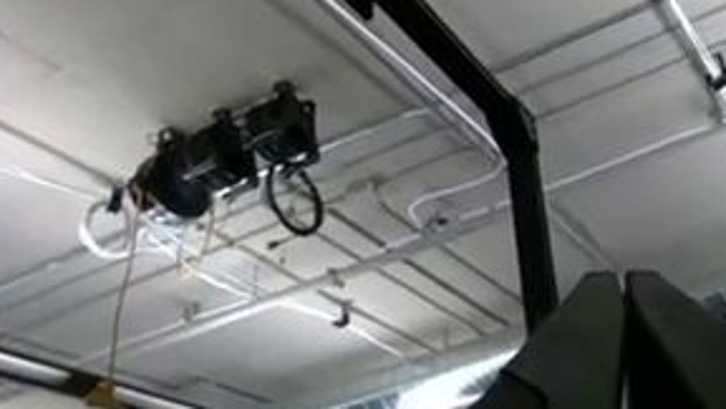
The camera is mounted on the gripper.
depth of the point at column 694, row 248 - 3.8 m
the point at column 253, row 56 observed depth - 2.8 m
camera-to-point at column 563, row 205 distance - 3.6 m
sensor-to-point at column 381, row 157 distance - 3.3 m
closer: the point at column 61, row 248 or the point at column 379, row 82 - The point at column 379, row 82
